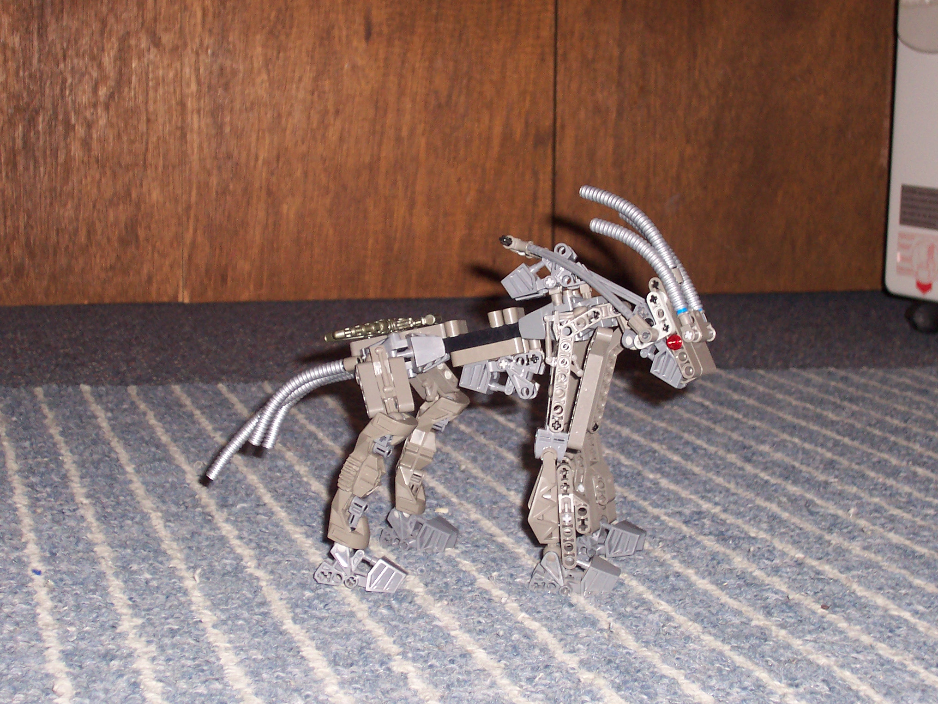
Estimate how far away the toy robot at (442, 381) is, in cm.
98.5
